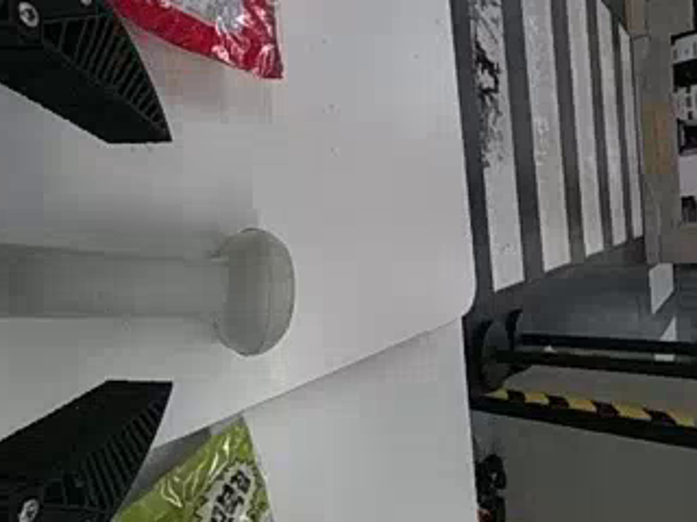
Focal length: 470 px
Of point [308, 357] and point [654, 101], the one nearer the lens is point [308, 357].
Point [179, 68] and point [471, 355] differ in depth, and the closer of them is point [179, 68].
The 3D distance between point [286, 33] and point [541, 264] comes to 9.3 feet.
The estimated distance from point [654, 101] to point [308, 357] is 23.2 feet.
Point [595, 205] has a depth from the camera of 12.8 feet.
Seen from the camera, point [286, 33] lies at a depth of 1.1 feet.
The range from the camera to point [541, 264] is 9.5 feet.
